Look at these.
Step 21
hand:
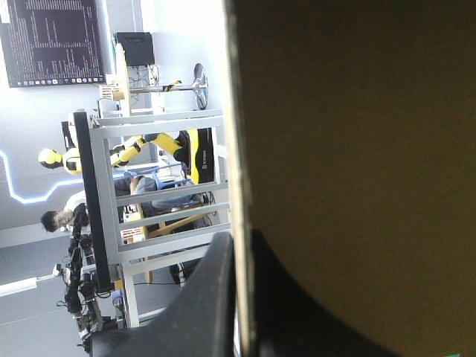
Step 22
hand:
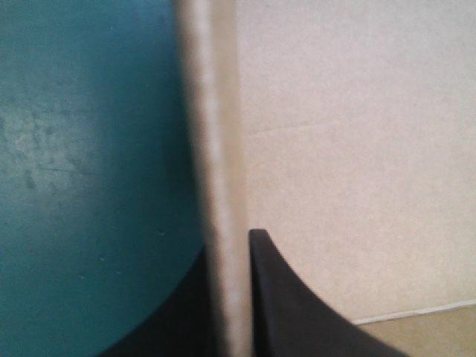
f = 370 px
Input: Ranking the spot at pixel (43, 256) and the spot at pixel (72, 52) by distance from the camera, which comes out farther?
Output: the spot at pixel (43, 256)
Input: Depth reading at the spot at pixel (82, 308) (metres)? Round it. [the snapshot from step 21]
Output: 1.8 m
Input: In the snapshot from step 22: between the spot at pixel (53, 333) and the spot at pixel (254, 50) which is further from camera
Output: the spot at pixel (53, 333)
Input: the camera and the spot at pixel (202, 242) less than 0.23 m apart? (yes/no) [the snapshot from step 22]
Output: yes
